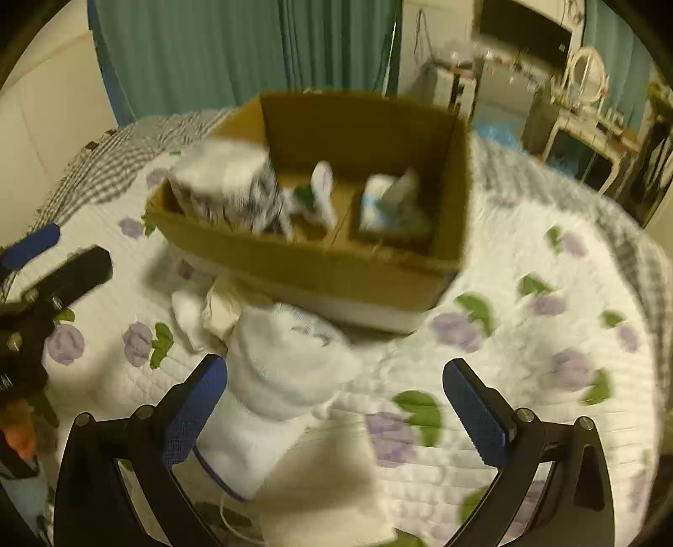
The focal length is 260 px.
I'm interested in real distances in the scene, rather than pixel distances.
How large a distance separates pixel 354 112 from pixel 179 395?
0.268 meters

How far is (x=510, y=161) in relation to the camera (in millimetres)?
331

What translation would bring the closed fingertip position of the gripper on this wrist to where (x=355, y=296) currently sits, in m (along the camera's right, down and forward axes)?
(0.010, -0.028, 0.019)

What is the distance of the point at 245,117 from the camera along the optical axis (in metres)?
0.219

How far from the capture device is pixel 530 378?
0.505 ft

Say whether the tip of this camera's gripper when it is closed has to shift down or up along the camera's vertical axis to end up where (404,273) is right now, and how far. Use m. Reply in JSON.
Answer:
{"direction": "up", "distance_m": 0.040}

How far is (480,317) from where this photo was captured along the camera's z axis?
0.681 ft

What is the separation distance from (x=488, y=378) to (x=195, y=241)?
0.795 ft

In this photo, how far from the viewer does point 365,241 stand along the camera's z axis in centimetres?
24.5

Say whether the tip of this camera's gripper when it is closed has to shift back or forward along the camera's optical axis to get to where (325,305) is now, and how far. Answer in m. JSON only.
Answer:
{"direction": "forward", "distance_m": 0.040}

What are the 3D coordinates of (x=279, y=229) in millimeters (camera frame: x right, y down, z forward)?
(-40, -38, 182)

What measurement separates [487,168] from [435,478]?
1.291 ft

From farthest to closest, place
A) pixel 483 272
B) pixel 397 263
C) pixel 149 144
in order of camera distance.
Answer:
pixel 149 144 > pixel 483 272 > pixel 397 263

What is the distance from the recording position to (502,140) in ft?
3.460

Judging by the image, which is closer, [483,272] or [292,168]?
[483,272]

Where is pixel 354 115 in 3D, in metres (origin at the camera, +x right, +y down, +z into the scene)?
(0.019, -0.169, 0.223)

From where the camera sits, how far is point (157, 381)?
7.09 inches

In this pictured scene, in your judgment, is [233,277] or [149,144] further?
[149,144]

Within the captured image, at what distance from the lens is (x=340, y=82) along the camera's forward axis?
164.8cm

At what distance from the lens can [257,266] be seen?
15.2cm

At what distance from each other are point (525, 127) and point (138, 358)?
2.308 m

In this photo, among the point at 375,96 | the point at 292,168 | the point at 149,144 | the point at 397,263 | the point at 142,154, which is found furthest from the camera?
the point at 149,144

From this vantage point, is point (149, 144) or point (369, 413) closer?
point (369, 413)

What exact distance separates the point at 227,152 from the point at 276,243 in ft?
0.259

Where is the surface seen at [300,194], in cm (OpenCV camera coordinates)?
(-3.4, -8.6, 24.4)

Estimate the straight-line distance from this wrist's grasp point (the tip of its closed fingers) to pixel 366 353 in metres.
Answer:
0.070

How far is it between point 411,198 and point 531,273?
16.0 cm
